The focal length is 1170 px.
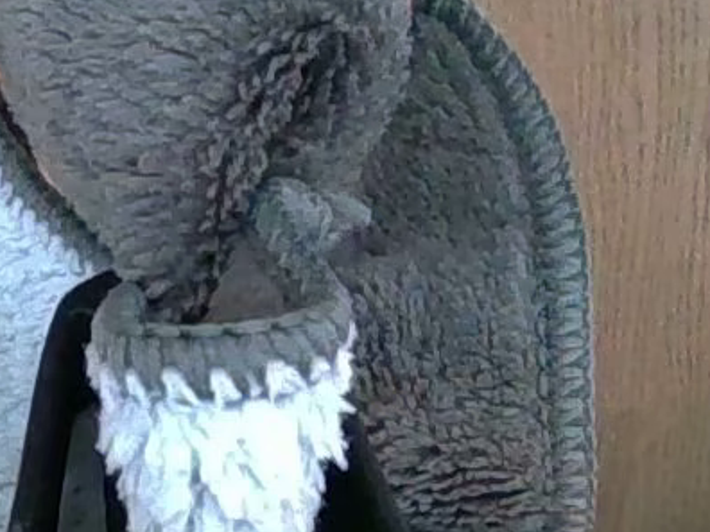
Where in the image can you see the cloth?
(185,67)

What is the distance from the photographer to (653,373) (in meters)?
0.54

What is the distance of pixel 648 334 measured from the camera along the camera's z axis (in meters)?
0.53

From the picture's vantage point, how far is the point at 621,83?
494 millimetres

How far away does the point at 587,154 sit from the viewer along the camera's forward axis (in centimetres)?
50.0
